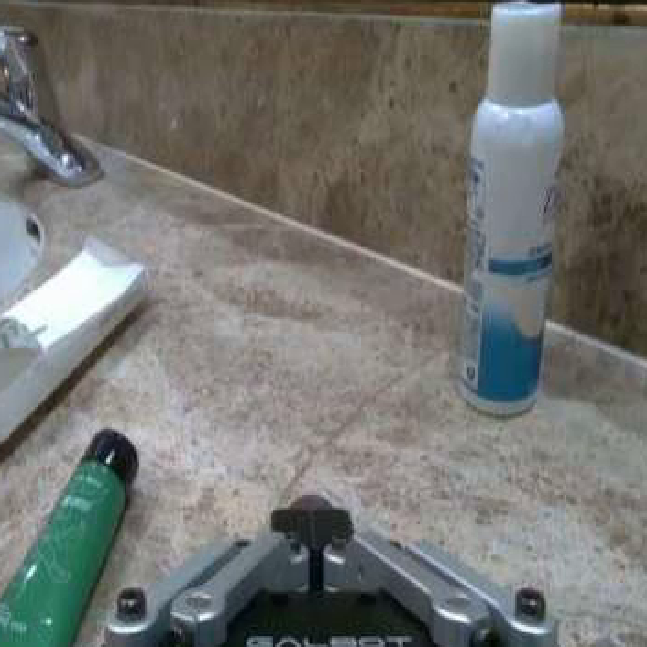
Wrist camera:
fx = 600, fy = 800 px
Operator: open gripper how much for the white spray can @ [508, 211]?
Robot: About 0.035 m.
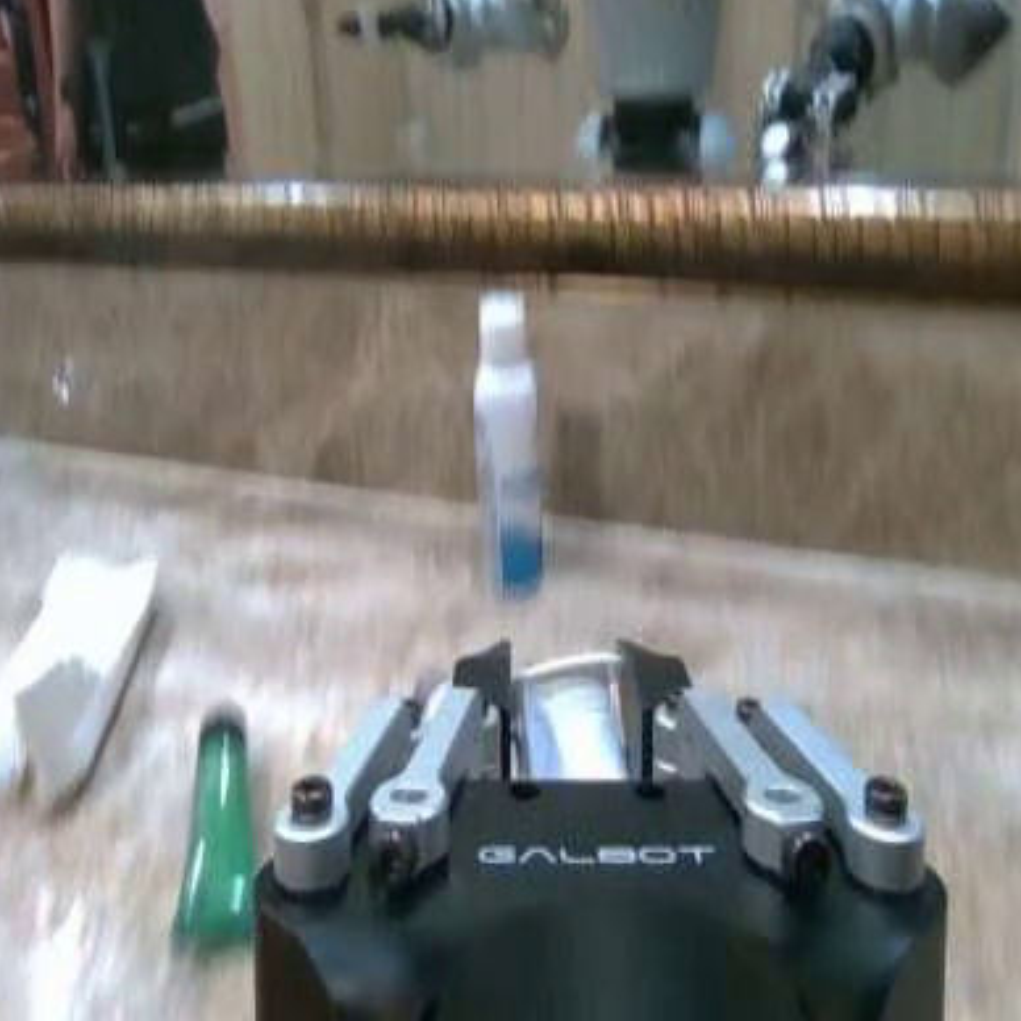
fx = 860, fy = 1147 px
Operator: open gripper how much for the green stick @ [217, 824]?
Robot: About 0.028 m.
